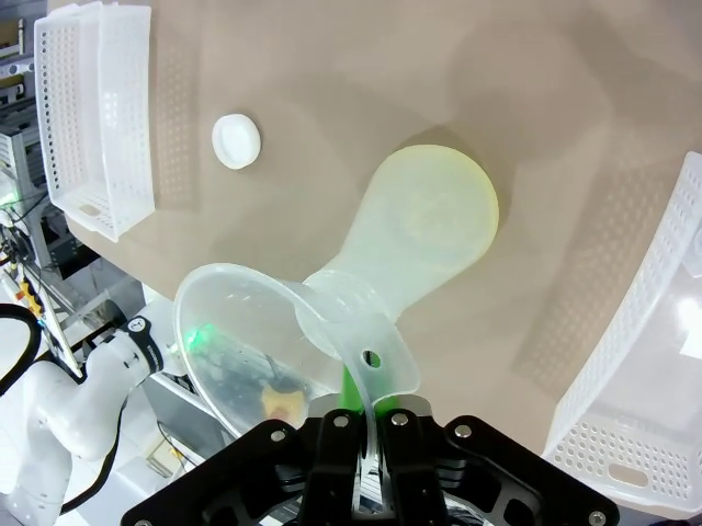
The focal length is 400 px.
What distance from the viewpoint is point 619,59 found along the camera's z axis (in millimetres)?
197

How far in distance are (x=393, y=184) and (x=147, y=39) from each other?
33.3 centimetres

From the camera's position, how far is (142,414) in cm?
217.3

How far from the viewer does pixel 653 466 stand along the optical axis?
27.4 centimetres

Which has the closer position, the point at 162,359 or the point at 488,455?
the point at 488,455

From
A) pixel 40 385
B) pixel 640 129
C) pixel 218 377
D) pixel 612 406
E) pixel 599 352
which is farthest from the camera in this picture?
pixel 40 385

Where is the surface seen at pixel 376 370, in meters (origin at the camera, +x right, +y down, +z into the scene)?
(0.008, 0.033, 0.124)

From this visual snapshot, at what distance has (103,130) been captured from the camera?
353 millimetres

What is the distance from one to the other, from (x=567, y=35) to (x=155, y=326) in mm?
790

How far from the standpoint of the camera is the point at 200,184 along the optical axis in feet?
1.384

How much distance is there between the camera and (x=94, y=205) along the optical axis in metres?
0.481

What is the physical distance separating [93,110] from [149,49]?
178 mm

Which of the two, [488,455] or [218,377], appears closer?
[488,455]

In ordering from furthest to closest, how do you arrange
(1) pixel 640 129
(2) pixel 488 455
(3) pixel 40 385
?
1. (3) pixel 40 385
2. (1) pixel 640 129
3. (2) pixel 488 455

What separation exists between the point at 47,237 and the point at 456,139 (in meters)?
1.893

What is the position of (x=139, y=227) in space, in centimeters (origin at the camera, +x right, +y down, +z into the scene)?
(-30.9, -5.8, 51.9)

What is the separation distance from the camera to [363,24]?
0.871 feet

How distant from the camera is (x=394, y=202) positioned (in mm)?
297

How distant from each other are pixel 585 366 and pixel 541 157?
19.1cm

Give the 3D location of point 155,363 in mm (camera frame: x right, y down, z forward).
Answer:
(-390, 189, 704)

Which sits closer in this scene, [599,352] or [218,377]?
[218,377]

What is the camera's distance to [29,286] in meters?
1.334

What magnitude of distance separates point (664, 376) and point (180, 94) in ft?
1.842
